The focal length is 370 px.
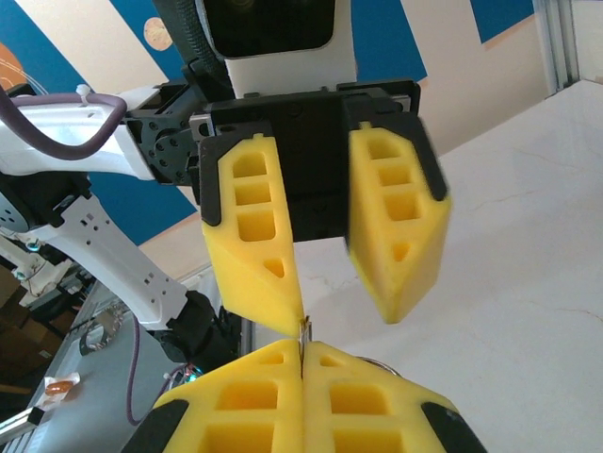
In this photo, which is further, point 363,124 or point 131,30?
point 131,30

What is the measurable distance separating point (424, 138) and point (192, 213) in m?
0.732

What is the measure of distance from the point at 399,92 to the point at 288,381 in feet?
0.439

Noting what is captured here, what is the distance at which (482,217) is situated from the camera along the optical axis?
0.547 m

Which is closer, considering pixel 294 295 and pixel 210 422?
pixel 210 422

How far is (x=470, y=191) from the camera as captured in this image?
0.601m

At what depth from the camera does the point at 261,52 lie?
0.140 meters

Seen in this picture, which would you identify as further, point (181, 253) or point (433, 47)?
point (181, 253)

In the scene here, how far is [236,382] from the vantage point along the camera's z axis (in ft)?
0.232

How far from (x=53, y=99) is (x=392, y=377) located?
36.5cm

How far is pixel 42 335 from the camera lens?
8.279 ft

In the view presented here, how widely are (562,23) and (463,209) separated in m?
0.399

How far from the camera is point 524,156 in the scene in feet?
1.953

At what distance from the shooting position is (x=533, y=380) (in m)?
0.360

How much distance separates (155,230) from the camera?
0.817m

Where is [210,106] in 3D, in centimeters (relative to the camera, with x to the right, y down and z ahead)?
(-3.6, -4.8, 14.8)

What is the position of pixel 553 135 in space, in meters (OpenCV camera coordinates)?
(0.414, -0.148, 0.598)
